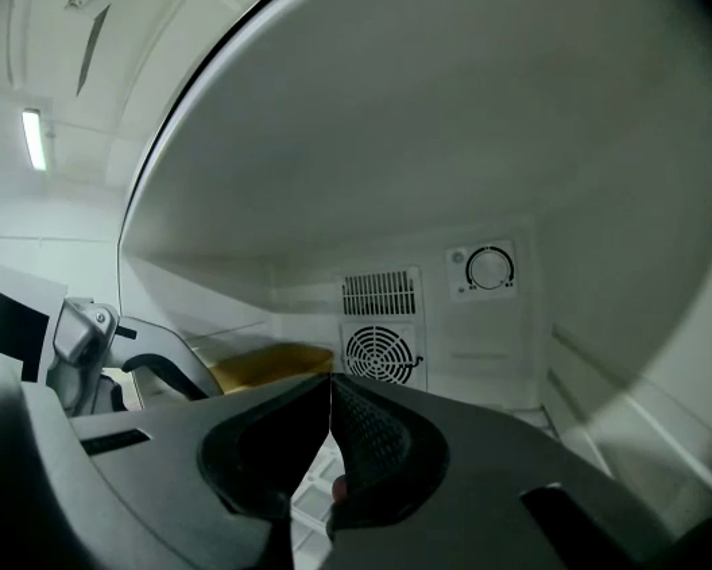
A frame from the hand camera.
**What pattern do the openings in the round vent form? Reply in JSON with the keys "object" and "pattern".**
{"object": "round vent", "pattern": "concentric rings of slots"}

**Where along the depth axis is point (448, 359), counting from the camera in millimetres?**
202

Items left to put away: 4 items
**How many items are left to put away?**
There are 4 items left to put away.

**Looking at this photo, what's the depth of point (333, 307) in millimetres?**
265

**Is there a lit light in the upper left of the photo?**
Yes, a bright light is glowing in the upper left.

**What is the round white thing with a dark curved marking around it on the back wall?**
It is a control dial.

**Now find how far point (180, 187) is from the thermostat dial seen at (490, 268). Give it in millimetres.**
239

